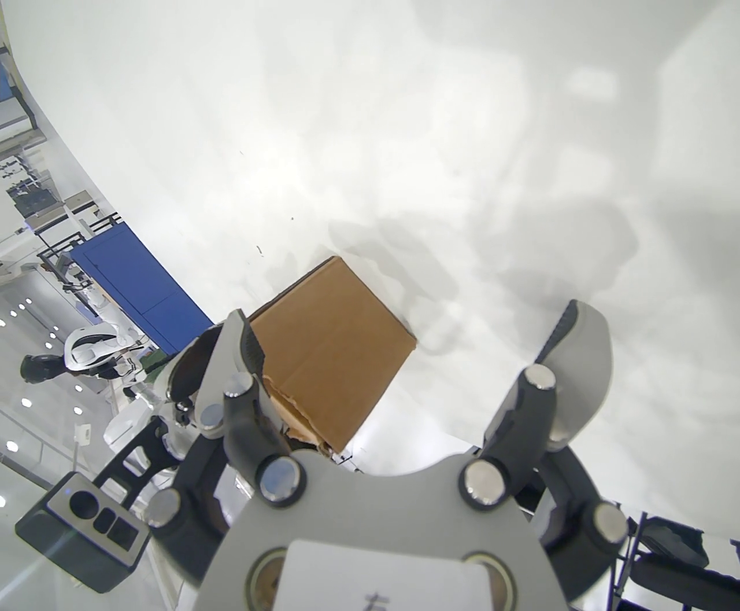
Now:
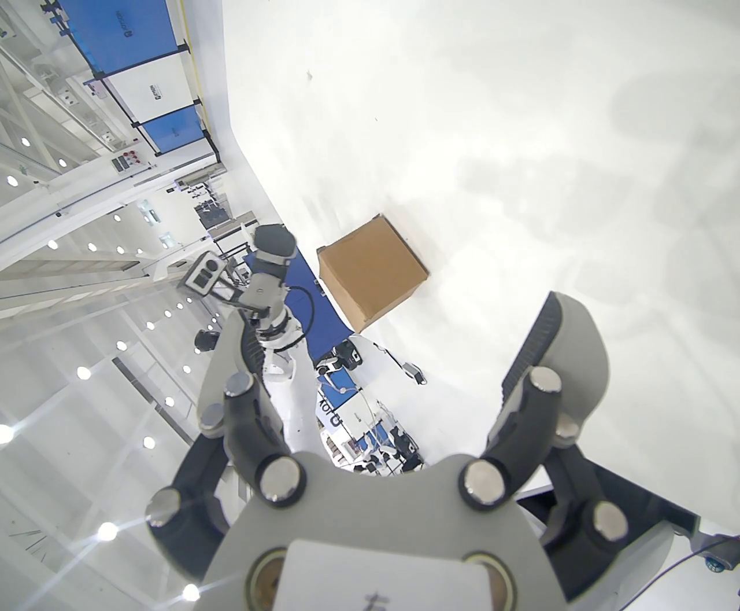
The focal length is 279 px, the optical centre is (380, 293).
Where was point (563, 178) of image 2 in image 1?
[616, 81]
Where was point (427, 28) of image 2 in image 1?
out of view
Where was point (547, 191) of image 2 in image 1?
[573, 111]
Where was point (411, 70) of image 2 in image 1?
out of view
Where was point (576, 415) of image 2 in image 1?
on the gripper
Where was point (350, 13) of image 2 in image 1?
out of view
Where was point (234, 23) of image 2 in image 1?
out of view
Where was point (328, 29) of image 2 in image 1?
out of view
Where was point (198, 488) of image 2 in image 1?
on the gripper
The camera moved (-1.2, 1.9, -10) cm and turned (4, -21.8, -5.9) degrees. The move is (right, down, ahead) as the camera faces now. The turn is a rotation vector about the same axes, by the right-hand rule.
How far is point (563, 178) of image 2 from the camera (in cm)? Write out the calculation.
In image 1: (616, 81)
Lens distortion: too large to triangulate
Depth by eye ≈ 14.0 cm
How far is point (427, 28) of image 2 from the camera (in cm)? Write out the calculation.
In image 1: out of view, so can't triangulate
Depth by eye ≈ 15.2 cm
